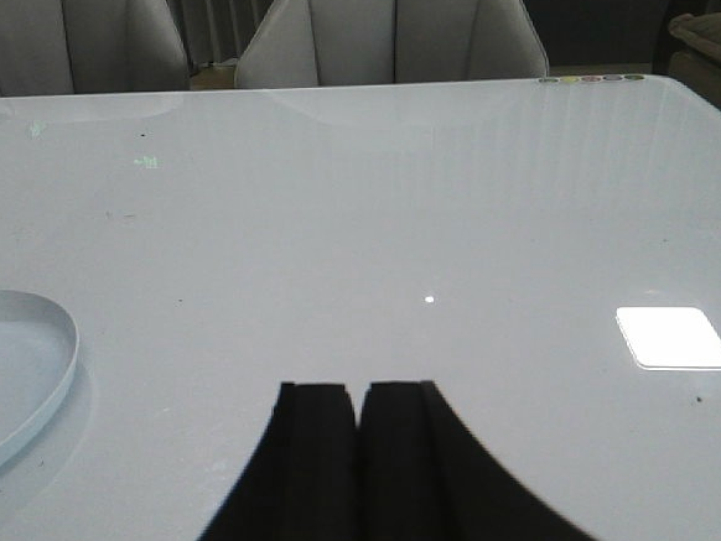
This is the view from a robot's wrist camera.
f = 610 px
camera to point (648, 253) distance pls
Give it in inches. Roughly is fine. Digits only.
18
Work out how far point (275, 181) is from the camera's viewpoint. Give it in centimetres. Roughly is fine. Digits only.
60
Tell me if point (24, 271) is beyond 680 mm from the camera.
no
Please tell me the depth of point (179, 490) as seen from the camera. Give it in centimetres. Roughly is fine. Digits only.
30
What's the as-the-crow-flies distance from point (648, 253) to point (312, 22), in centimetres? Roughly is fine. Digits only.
71
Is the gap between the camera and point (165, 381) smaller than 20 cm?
no
